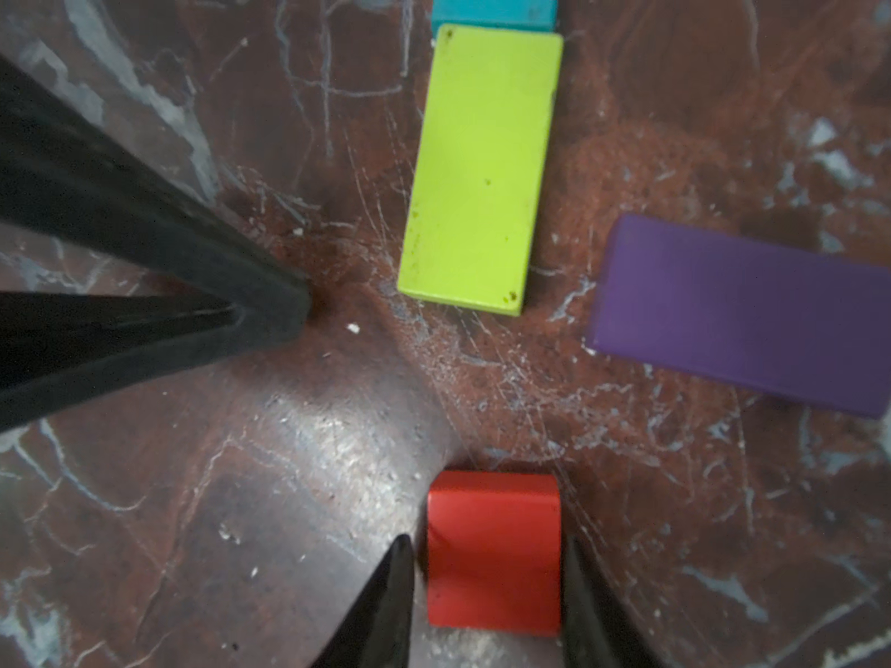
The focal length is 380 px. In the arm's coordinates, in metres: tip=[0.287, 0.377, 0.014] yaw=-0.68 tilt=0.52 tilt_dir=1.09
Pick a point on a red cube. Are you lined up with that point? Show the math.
Red cube: pixel (493, 513)
Spot straight below the gripper: (485, 550)
Offset right in the picture ≈ 0.004 m
Offset up in the picture ≈ 0.013 m
Picture right, in the arm's axes = (cos(yaw), sin(yaw)) = (cos(-0.68), sin(-0.68)) = (0.778, -0.629)
Picture up, in the arm's axes = (-sin(yaw), cos(yaw)) = (0.629, 0.778)
Move = offset right × picture right + offset up × picture up = 0.004 × (0.778, -0.629) + 0.013 × (0.629, 0.778) = (0.011, 0.008) m
Goal = tip + move = (0.287, 0.377) + (0.011, 0.008) = (0.298, 0.385) m
Distance to move = √(0.011² + 0.008²) = 0.014 m
Lined up (within 0.02 m)? 0.014 < 0.02, so yes
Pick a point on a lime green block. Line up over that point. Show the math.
Lime green block: pixel (471, 219)
Spot straight below the gripper: (485, 550)
Offset right in the picture ≈ -0.003 m
Offset up in the picture ≈ 0.075 m
Picture right, in the arm's axes = (cos(yaw), sin(yaw)) = (cos(-0.68), sin(-0.68)) = (0.778, -0.629)
Picture up, in the arm's axes = (-sin(yaw), cos(yaw)) = (0.629, 0.778)
Move = offset right × picture right + offset up × picture up = -0.003 × (0.778, -0.629) + 0.075 × (0.629, 0.778) = (0.045, 0.060) m
Goal = tip + move = (0.287, 0.377) + (0.045, 0.060) = (0.332, 0.437) m
Distance to move = √(0.045² + 0.060²) = 0.075 m
Lined up to begin with (within 0.02 m)? 0.075 ≥ 0.02, so no
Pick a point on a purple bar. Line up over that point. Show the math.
Purple bar: pixel (779, 321)
Spot straight below the gripper: (485, 550)
Offset right in the picture ≈ 0.063 m
Offset up in the picture ≈ 0.054 m
Picture right, in the arm's axes = (cos(yaw), sin(yaw)) = (cos(-0.68), sin(-0.68)) = (0.778, -0.629)
Picture up, in the arm's axes = (-sin(yaw), cos(yaw)) = (0.629, 0.778)
Move = offset right × picture right + offset up × picture up = 0.063 × (0.778, -0.629) + 0.054 × (0.629, 0.778) = (0.083, 0.002) m
Goal = tip + move = (0.287, 0.377) + (0.083, 0.002) = (0.370, 0.379) m
Distance to move = √(0.083² + 0.002²) = 0.083 m
Lined up to begin with (within 0.02 m)? 0.083 ≥ 0.02, so no
